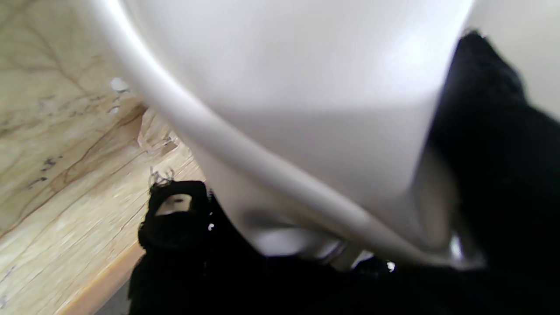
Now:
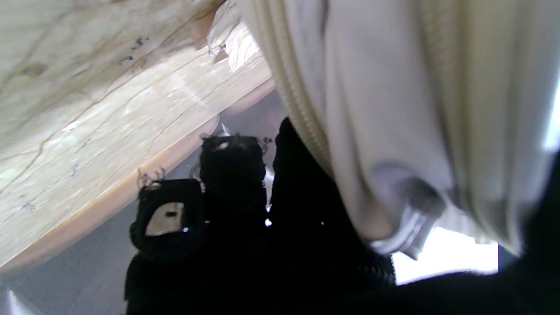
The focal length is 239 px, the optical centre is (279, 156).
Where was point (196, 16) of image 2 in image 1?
[120, 123]
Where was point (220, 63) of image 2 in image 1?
[174, 151]
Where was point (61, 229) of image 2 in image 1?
out of view
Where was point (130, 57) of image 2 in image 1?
[43, 178]
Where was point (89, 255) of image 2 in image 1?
out of view
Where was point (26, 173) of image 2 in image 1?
out of view
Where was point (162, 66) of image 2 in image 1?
[94, 174]
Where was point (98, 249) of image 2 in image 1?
out of view
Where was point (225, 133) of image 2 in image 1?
hidden
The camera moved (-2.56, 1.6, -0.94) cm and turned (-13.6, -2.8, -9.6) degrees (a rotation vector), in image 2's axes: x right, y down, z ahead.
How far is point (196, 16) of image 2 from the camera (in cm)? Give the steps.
In image 1: (120, 123)
Lens distortion: small
Without the rotation = (120, 123) rotated by (13.6, 2.8, 9.6) degrees = (138, 37)
Shift in x = 138 − 196 = -58 px
Pixels from centre = 138 − 279 = -141 px
Depth = (focal length × move right − pixels from centre × move ahead) ÷ shift = (239 × (-2.56) − (-141) × (-0.94)) ÷ (-58) = (-611.84 − 132.54) ÷ (-58) = -744.38 ÷ (-58) = 12.8 cm
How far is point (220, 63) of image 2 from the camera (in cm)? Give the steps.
In image 1: (174, 151)
Lens distortion: small
Without the rotation = (174, 151) rotated by (13.6, 2.8, 9.6) degrees = (191, 77)
Shift in x = 191 − 220 = -29 px
Pixels from centre = 191 − 279 = -88 px
Depth = (focal length × move right − pixels from centre × move ahead) ÷ shift = (239 × (-2.56) − (-88) × (-0.94)) ÷ (-29) = (-611.84 − 82.72) ÷ (-29) = -694.56 ÷ (-29) = 24.0 cm
